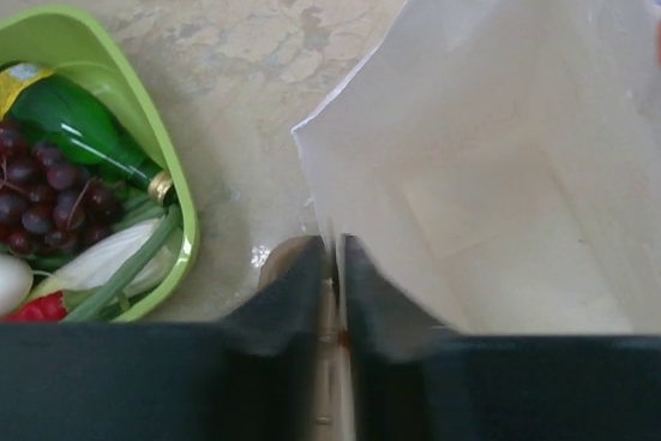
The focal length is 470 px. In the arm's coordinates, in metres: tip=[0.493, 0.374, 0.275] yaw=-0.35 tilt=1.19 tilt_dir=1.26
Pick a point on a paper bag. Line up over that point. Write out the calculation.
Paper bag: at (509, 154)
Spot straight below the gripper: (364, 305)
Gap right in the image ~ 0.127 m
Gap up in the image ~ 0.123 m
Image right, in the arm's axes = (cos(yaw), sin(yaw)) = (cos(-0.35), sin(-0.35)) = (0.939, -0.343)
Image up, in the arm's axes = (-sin(yaw), cos(yaw)) = (0.343, 0.939)
Move = gap right * image right + gap up * image up = 0.127 * (0.939, -0.343) + 0.123 * (0.343, 0.939) = (0.161, 0.072) m
New position = tip + move = (0.493, 0.374) + (0.161, 0.072) = (0.654, 0.446) m
Distance to move = sqrt(0.161**2 + 0.072**2) = 0.176 m
Lined up already (within 0.02 m)? 0.176 >= 0.02, so no
